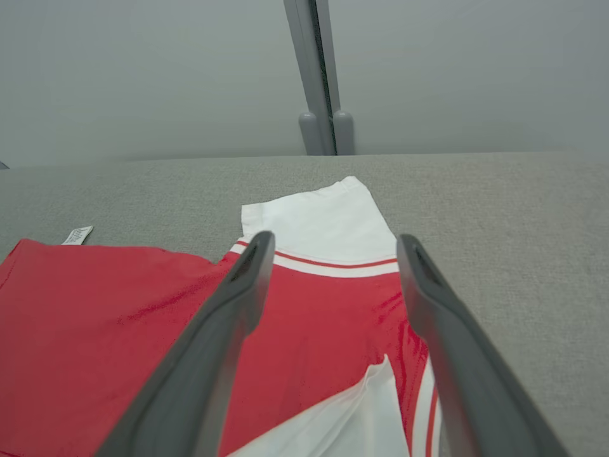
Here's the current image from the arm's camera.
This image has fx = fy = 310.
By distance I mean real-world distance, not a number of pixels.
| Euclidean the spot at pixel (578, 397)–the spot at pixel (101, 248) | 16.7 inches |
| the spot at pixel (578, 397) distance from lens | 7.1 inches |
| the spot at pixel (99, 210) compared to the spot at pixel (261, 89), nearer | the spot at pixel (99, 210) |
